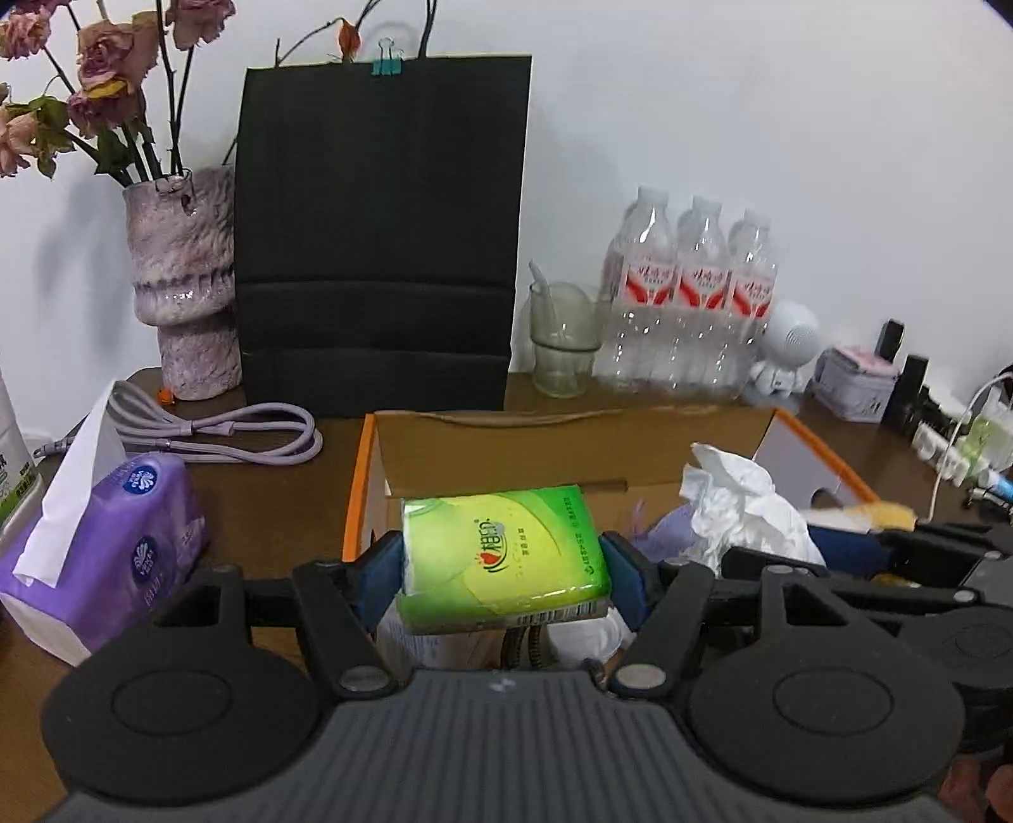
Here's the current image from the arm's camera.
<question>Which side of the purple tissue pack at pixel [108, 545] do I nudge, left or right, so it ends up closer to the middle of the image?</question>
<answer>left</answer>
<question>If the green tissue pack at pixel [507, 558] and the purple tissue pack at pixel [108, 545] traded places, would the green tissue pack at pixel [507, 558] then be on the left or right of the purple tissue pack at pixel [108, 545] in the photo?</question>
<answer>left</answer>
